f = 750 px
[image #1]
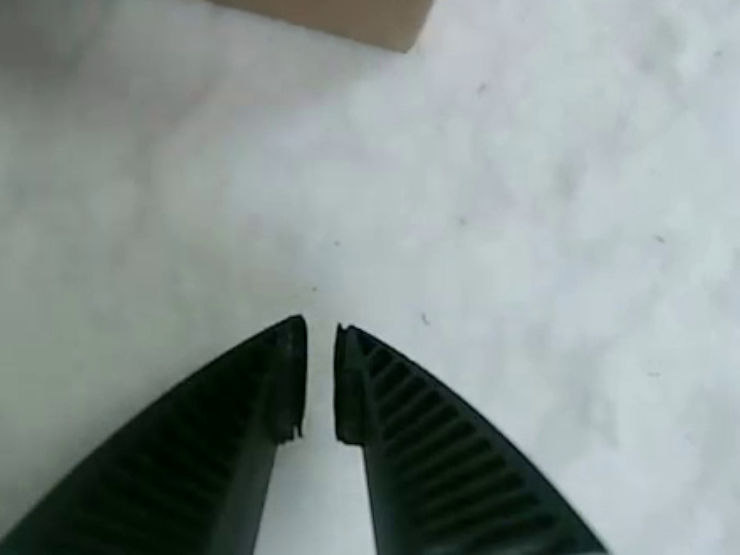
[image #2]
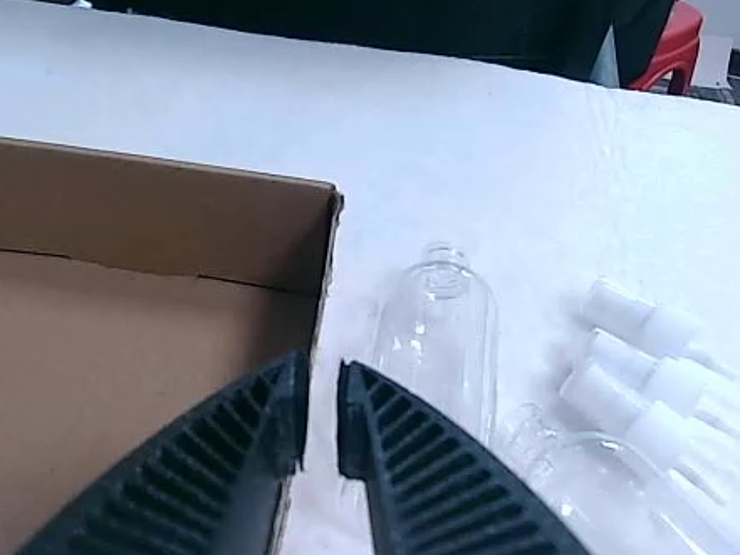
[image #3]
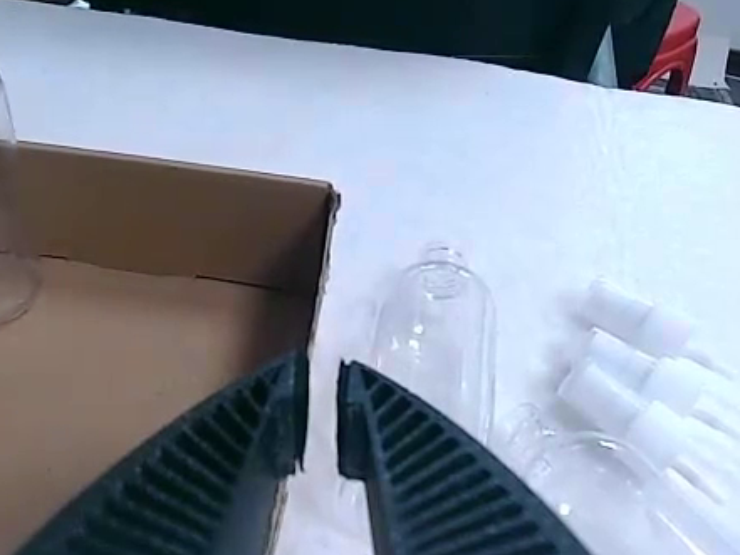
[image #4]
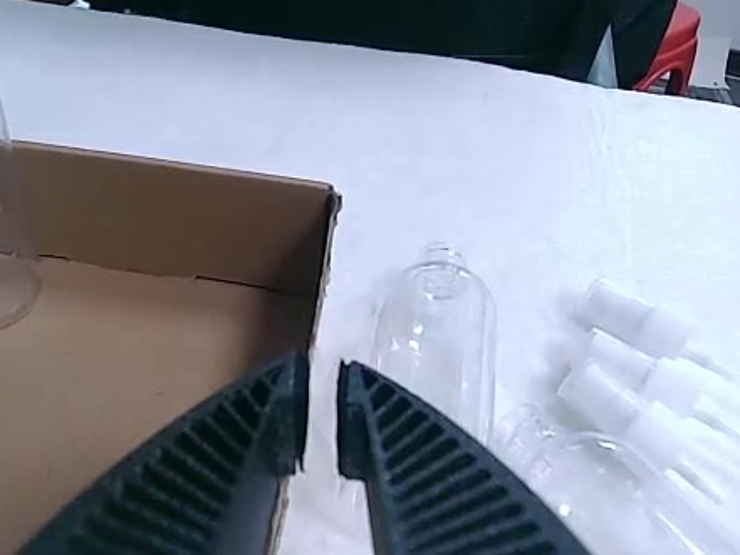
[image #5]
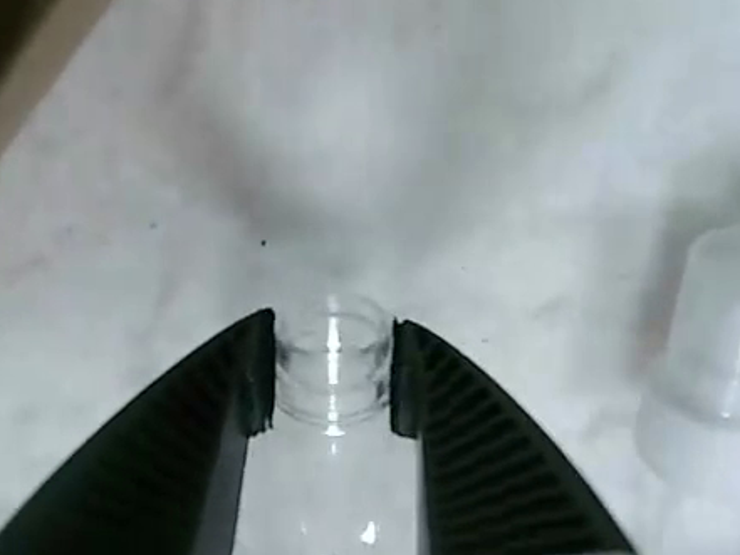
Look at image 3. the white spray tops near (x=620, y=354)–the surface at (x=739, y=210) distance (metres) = 0.15
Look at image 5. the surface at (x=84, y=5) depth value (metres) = 0.12
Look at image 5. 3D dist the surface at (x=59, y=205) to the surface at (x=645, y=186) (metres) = 0.10
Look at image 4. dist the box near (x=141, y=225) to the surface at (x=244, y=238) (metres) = 0.04
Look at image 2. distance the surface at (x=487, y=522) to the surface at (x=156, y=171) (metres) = 0.20
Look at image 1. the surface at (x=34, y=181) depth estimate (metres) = 0.15
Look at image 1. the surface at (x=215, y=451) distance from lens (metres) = 0.10
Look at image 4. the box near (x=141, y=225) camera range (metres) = 0.27
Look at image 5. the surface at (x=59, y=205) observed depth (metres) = 0.13
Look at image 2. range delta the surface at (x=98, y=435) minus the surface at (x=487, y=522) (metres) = 0.14
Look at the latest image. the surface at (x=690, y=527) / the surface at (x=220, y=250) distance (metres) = 0.11
